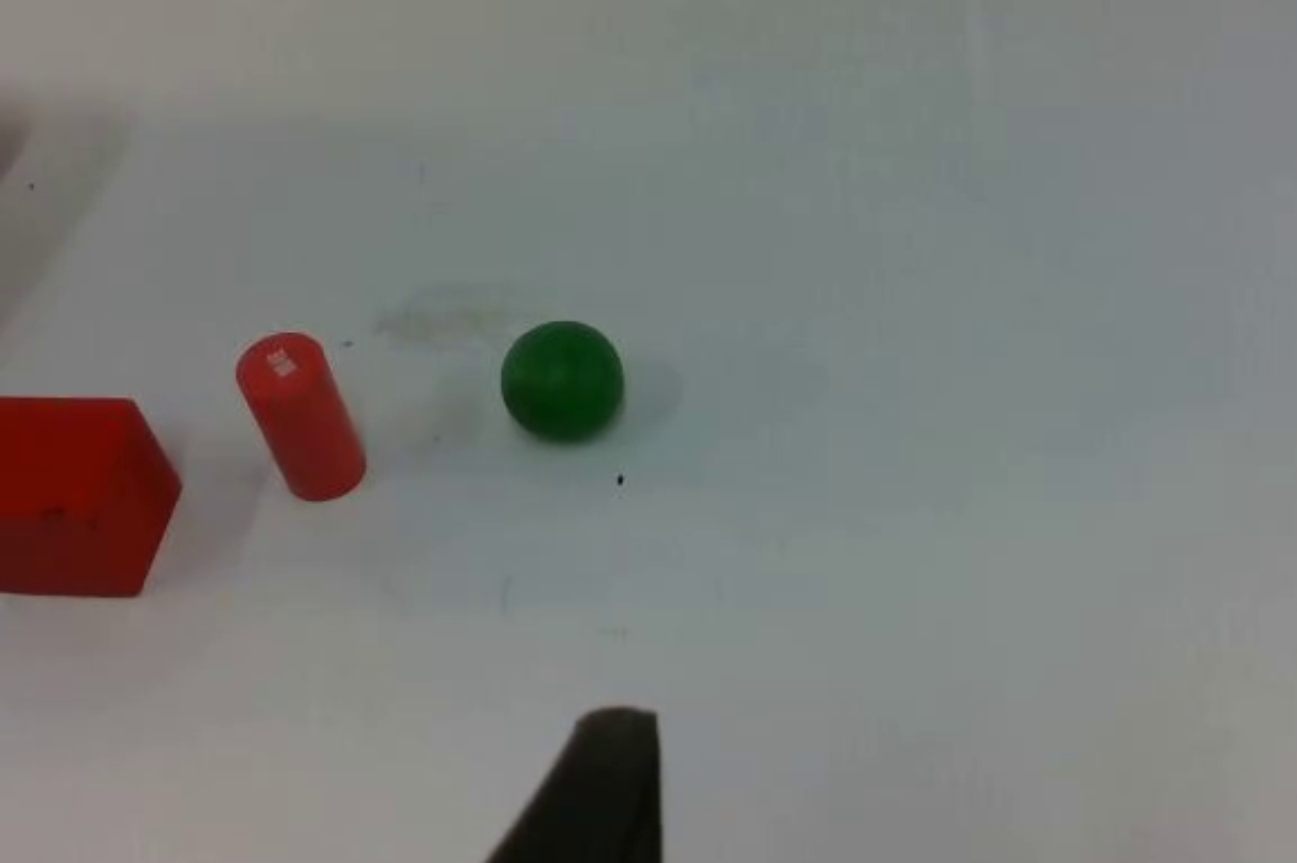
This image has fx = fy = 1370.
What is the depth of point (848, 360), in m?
0.52
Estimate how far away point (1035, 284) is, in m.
0.54
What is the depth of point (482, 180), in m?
0.60
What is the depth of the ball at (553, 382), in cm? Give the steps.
Actual size: about 4.3 cm
Opposite edges: (502, 382), (623, 382)
Size in pixels = 623 - 502 = 121 px
Distance = focal length * actual size / size in pixels = 1370 * 4.3 / 121 = 48.7 cm
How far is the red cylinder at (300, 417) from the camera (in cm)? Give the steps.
Actual size: about 2.7 cm
Opposite edges: (263, 433), (342, 401)
Size in pixels = sqrt((342 - 263)^2 + (433 - 401)^2) = 85 px
Distance = focal length * actual size / size in pixels = 1370 * 2.7 / 85 = 43.5 cm
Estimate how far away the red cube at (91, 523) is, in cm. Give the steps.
Actual size: about 6.4 cm
Opposite edges: (91, 401), (91, 594)
Size in pixels = 594 - 401 = 193 px
Distance = focal length * actual size / size in pixels = 1370 * 6.4 / 193 = 45.4 cm
